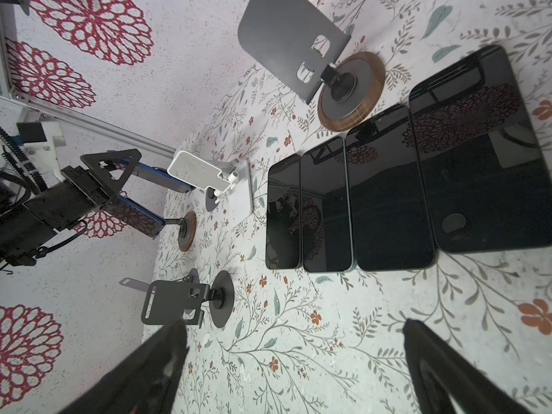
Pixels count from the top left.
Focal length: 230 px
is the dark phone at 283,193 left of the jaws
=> yes
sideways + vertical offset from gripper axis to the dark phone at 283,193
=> 1.5 cm left and 5.2 cm down
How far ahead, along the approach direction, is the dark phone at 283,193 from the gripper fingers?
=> 23.8 cm
